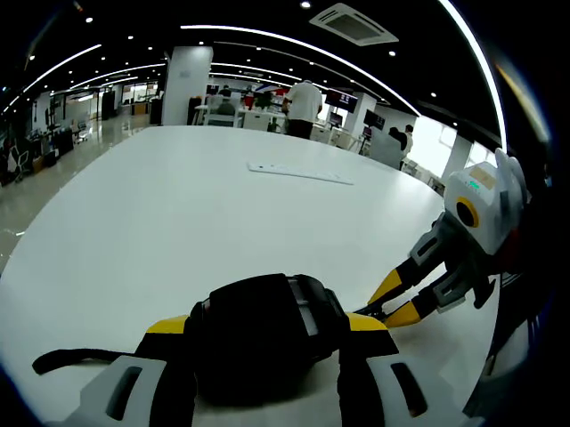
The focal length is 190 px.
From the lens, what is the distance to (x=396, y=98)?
404.4 cm

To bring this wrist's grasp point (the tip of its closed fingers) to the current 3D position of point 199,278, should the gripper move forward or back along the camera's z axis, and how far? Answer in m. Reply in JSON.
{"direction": "forward", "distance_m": 0.044}

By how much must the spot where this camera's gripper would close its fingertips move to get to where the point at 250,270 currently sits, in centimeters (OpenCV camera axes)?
(-2.9, -1.3, 6.5)

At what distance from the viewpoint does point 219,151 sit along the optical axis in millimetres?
442

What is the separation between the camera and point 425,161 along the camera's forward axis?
13.312 ft

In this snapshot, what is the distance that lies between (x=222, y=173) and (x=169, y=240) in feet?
0.631

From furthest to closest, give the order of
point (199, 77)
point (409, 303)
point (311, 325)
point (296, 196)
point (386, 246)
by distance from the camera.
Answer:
point (199, 77), point (296, 196), point (386, 246), point (409, 303), point (311, 325)

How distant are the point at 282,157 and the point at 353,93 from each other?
7.028m

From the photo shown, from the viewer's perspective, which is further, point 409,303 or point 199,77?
point 199,77

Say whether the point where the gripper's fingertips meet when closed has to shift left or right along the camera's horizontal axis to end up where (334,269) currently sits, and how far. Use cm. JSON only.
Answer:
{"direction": "right", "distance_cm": 6.2}

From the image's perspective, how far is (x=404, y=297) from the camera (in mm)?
184

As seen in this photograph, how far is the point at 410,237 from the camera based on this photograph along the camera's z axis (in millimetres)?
309

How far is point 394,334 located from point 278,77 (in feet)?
23.791

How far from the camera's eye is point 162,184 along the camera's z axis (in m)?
0.271

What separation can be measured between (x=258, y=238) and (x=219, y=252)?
0.050 meters

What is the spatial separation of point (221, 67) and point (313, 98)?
195.51 inches

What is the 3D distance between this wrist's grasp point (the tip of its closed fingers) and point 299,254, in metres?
0.103

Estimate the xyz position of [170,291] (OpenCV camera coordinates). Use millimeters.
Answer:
(-94, 59, 140)

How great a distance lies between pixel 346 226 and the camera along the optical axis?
0.284 m

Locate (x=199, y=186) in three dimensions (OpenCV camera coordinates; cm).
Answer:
(-12.7, -6.2, 28.8)

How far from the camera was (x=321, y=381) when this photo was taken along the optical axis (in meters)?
0.105

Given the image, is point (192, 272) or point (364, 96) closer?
point (192, 272)

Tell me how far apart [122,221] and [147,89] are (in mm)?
6224

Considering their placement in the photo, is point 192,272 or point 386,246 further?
point 386,246

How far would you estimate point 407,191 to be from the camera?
0.593m

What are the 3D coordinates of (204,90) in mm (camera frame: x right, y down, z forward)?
(-1895, -3523, 3768)

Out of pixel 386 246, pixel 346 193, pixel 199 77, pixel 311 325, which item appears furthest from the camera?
pixel 199 77
